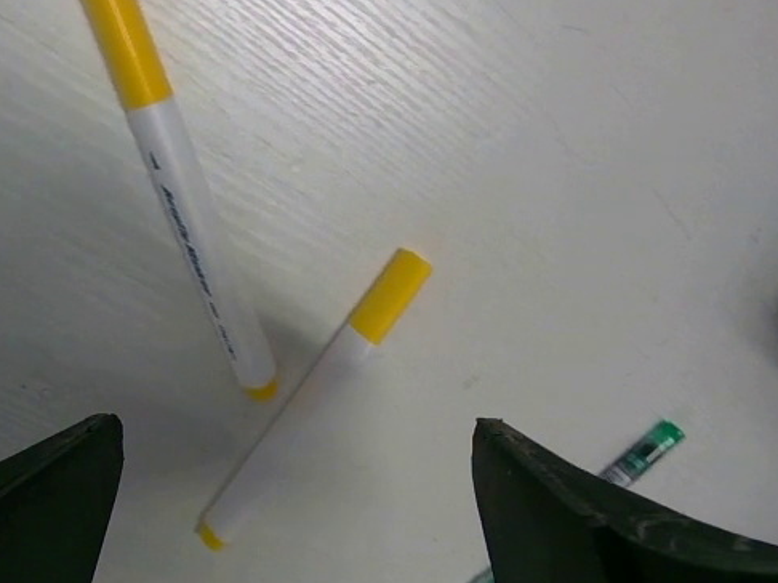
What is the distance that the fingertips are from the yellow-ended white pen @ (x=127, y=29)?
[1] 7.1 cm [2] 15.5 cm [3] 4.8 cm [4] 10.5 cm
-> 4
